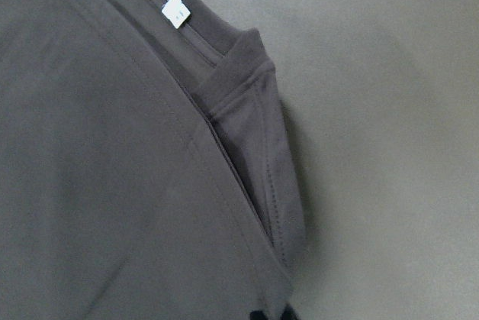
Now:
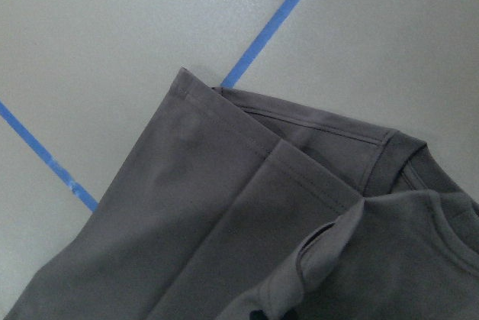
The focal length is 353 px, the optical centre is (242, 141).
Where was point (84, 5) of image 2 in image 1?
out of view
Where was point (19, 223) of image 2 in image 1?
out of view
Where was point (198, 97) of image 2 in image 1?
out of view
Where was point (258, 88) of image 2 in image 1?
out of view
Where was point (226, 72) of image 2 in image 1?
out of view
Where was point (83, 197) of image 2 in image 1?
out of view
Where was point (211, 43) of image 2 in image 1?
out of view
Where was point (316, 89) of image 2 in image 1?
out of view
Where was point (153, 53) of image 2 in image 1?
out of view
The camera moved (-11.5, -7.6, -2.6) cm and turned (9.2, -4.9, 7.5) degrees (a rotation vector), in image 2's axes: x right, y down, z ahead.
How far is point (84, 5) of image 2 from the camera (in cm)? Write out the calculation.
Same point in image 1: out of view, so can't triangulate
Depth by eye ~ 33.1 cm
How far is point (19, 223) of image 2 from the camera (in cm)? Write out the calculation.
Same point in image 1: out of view, so can't triangulate
Depth by eye ~ 33.5 cm
